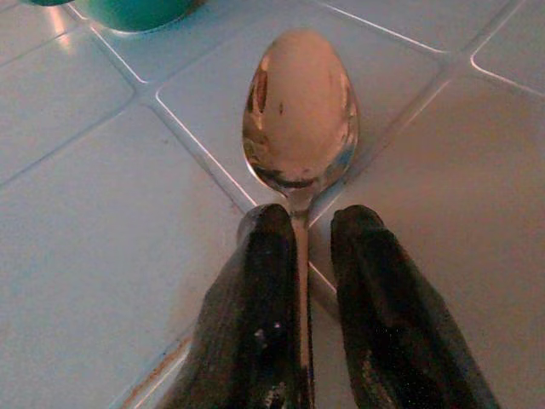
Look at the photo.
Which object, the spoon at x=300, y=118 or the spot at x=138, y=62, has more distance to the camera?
the spot at x=138, y=62
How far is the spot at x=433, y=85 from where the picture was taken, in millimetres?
125 millimetres
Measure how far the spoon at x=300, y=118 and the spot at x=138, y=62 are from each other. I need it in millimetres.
97 millimetres
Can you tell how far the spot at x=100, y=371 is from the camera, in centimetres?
8.5 centimetres
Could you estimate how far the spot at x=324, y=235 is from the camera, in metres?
0.107 metres
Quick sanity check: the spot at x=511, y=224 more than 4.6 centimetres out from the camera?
yes
